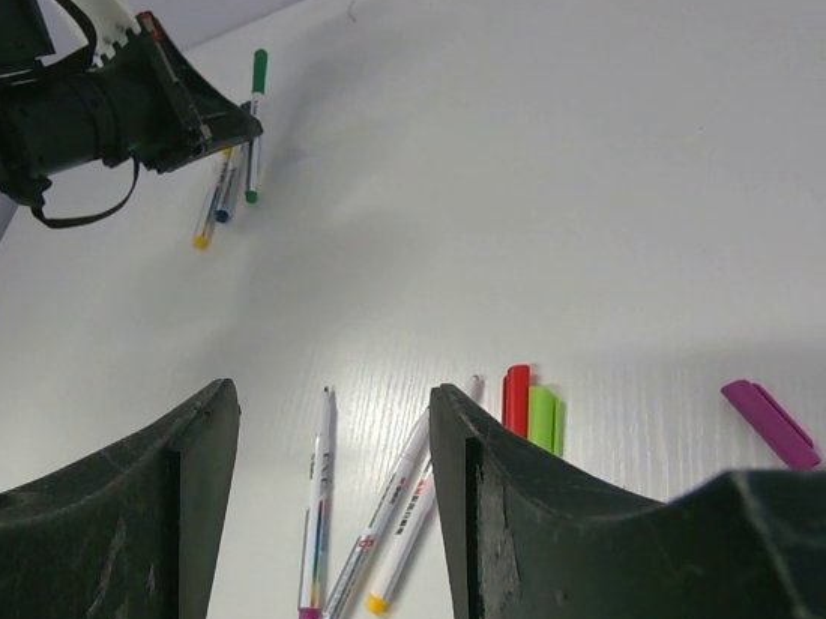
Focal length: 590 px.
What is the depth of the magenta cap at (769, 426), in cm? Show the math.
Actual span ≈ 1.5 cm
Edge pixels: (759, 436), (786, 411)
Apparent span = √((786 − 759)² + (436 − 411)²) = 37 px
Depth = focal length × actual span / apparent span = 590 × 1.5 / 37 = 23.9 cm
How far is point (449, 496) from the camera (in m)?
0.12
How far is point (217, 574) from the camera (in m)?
0.34
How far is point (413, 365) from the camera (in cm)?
34.5
